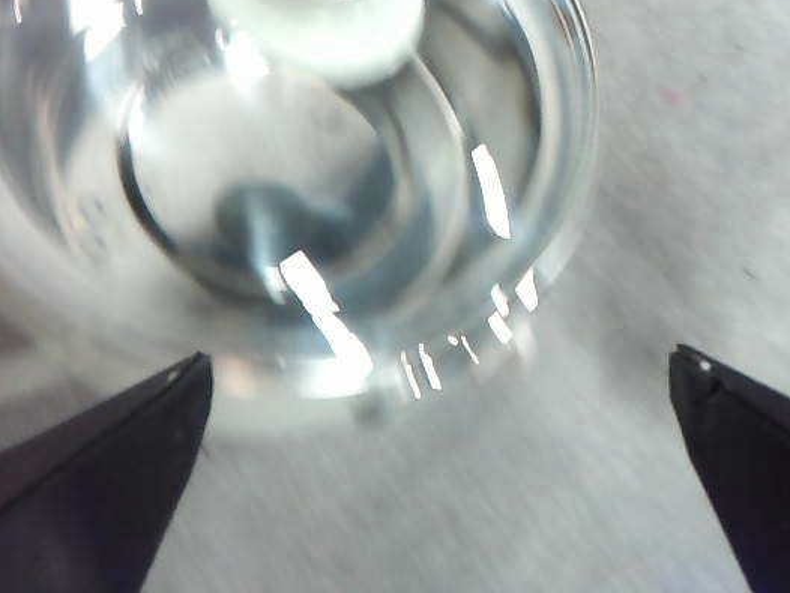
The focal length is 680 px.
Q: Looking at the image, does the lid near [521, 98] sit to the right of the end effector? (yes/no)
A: yes
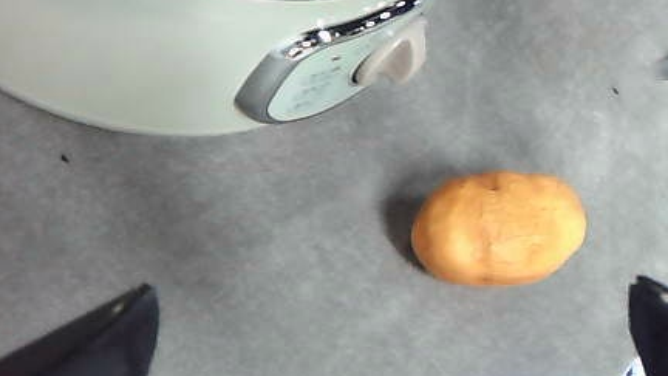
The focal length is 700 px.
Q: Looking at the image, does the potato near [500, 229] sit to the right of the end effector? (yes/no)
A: yes
